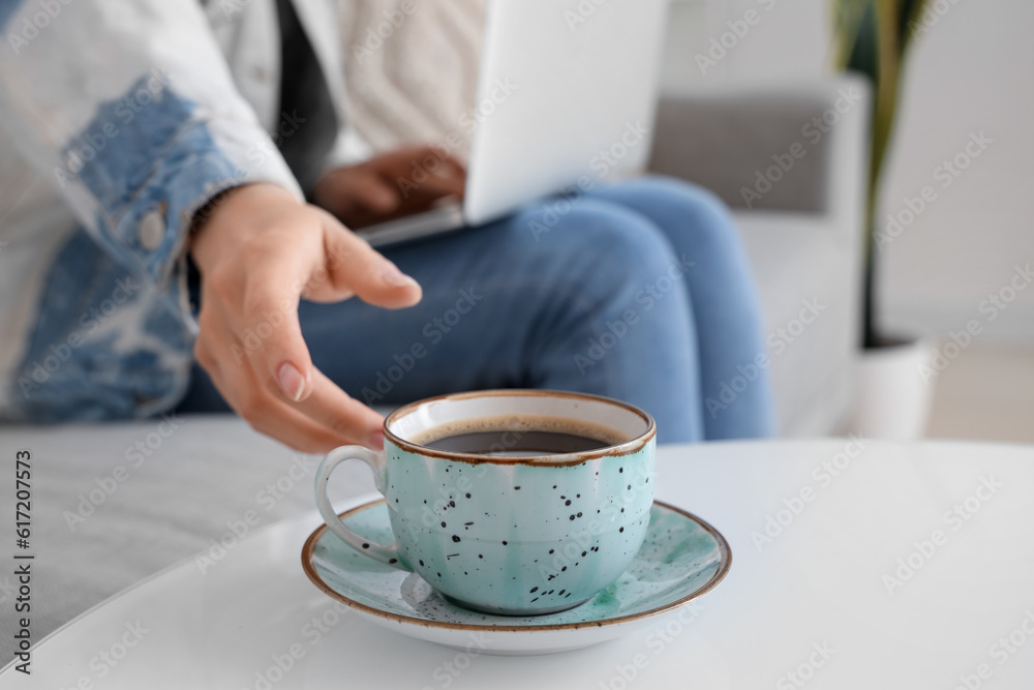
* **the white plant pot depth value:** 1686 millimetres
* **the speckled cup at (509, 502) maximum length:** 124 millimetres
* **the saucer at (590, 623) major axis length:** 154 millimetres
